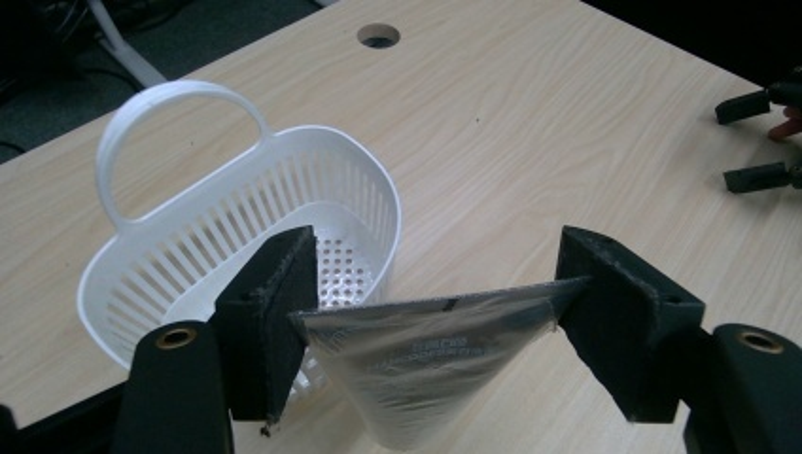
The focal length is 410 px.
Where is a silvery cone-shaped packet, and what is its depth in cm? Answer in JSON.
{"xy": [411, 354], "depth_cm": 7.9}
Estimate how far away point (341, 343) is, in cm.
7.5
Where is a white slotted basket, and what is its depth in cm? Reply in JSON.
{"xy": [307, 178], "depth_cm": 28.0}
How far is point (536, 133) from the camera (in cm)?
40.2
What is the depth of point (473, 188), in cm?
36.3
